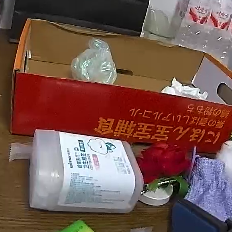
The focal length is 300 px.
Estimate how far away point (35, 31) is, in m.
0.469
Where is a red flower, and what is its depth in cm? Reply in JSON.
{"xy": [163, 161], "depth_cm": 24.4}
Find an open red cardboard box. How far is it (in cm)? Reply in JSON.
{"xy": [119, 109], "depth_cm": 30.1}
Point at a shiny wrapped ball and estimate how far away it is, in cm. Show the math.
Position in the image: (93, 63)
Edge pixels: (75, 58), (114, 62)
Size in pixels = sqrt((114 - 75)^2 + (62 - 58)^2) = 39 px
True size: about 5.6 cm
Depth = focal length * true size / size in pixels = 300 * 5.6 / 39 = 43.1 cm
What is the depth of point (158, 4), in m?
0.659
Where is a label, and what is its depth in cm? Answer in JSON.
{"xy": [83, 177], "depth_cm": 21.5}
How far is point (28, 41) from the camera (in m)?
0.445
